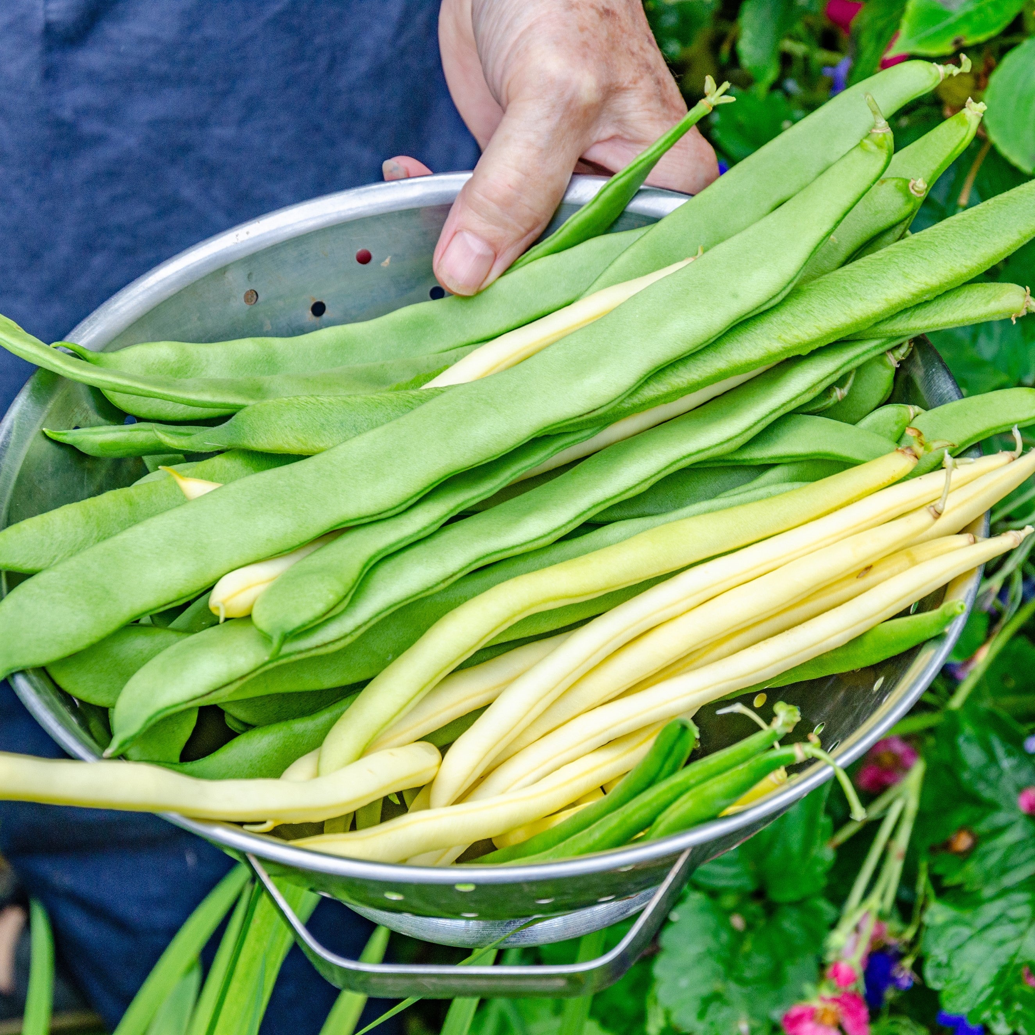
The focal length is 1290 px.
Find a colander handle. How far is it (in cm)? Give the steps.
Location: (485, 977)
Edge pixels: (313, 965), (649, 943)
Apparent span = √((649 − 313)² + (965 − 943)²) = 337 px
Physical span ≈ 9.7 cm
Distance = focal length × physical span ÷ apparent span = 1290 × 9.7 ÷ 337 = 37.1 cm
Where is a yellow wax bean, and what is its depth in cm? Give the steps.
Location: (585, 587)
Edge pixels: (324, 740), (908, 450)
Apparent span = √((908 − 324)² + (740 − 450)²) = 652 px
Physical span ≈ 18.1 cm
Distance = focal length × physical span ÷ apparent span = 1290 × 18.1 ÷ 652 = 35.8 cm
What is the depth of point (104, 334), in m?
0.41
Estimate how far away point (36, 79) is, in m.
0.46
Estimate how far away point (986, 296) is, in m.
0.38
